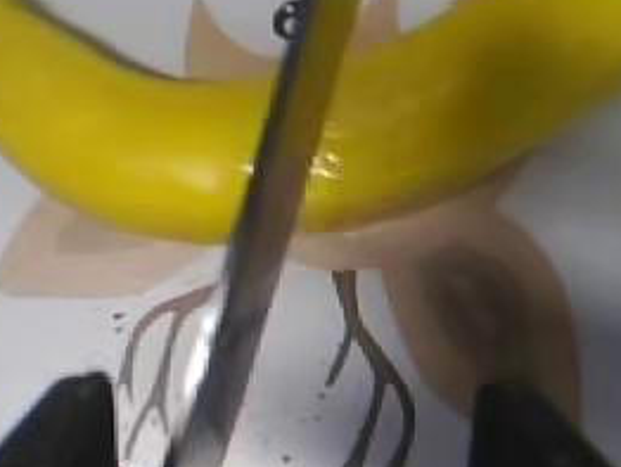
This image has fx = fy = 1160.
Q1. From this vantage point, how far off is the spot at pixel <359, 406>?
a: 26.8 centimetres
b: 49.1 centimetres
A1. a

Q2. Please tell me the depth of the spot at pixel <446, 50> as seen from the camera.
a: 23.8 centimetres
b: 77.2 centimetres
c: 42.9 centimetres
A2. a

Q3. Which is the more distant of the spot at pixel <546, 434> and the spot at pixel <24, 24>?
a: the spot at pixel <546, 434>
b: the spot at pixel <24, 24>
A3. b

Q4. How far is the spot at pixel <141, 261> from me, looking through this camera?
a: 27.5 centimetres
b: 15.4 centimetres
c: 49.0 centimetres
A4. a

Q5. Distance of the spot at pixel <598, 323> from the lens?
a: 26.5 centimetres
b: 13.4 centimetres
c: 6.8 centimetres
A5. a

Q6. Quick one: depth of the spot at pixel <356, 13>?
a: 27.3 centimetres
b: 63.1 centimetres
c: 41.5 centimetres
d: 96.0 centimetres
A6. a

